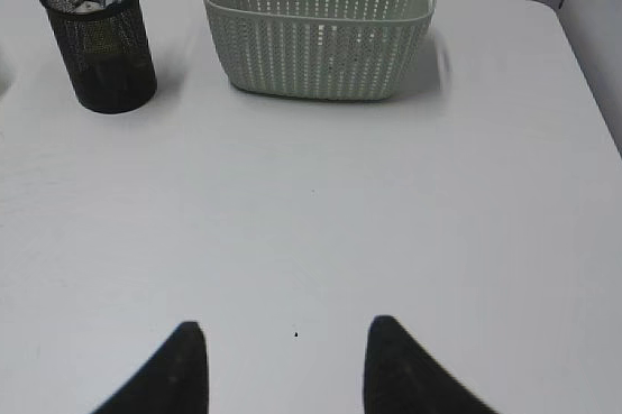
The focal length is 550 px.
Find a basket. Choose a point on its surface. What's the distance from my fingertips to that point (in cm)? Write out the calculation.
Where the fingertips would meet: pixel (289, 364), depth ≈ 12.1 cm
Basket: pixel (320, 46), depth ≈ 47.8 cm
Ahead = object depth − fingertip depth = 47.8 − 12.1 = 35.7 cm
Right of the fingertips ≈ 2.4 cm
Down from the fingertips ≈ -20.0 cm
Straight-line distance = √(ahead² + right² + down²) = √(35.7² + 2.4² + (-20.0)²) = 41.0 cm
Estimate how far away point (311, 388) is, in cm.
35.3
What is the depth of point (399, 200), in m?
0.455
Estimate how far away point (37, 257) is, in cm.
41.6
